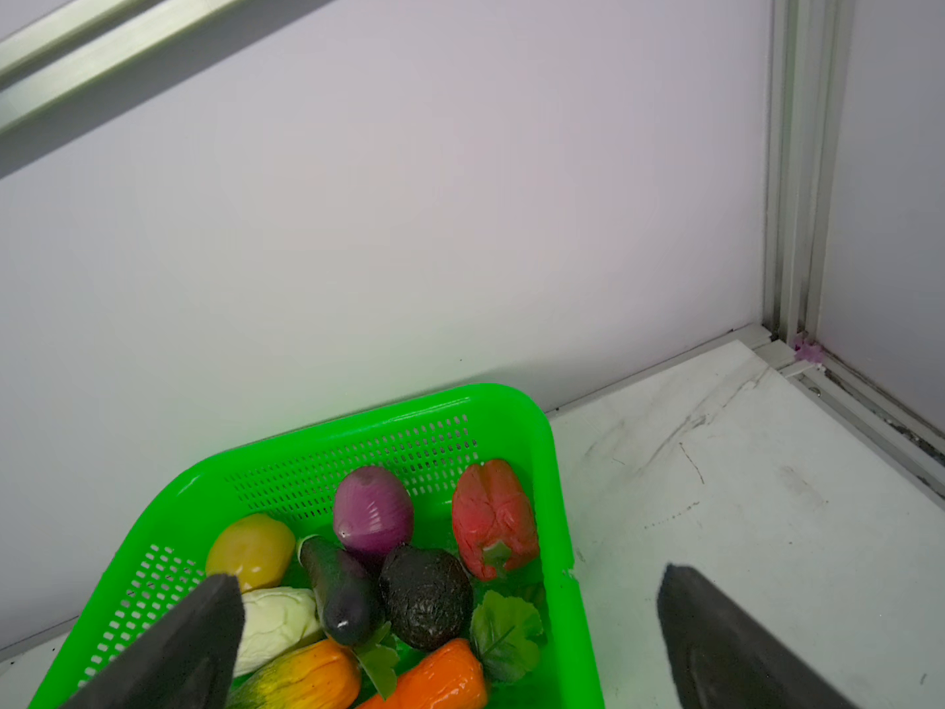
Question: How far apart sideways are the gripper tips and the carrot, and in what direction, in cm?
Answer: left 0.3 cm

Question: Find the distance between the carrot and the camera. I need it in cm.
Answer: approx. 26.4 cm

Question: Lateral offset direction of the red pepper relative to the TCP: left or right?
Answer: right

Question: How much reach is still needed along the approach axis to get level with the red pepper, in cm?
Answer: approx. 16.0 cm

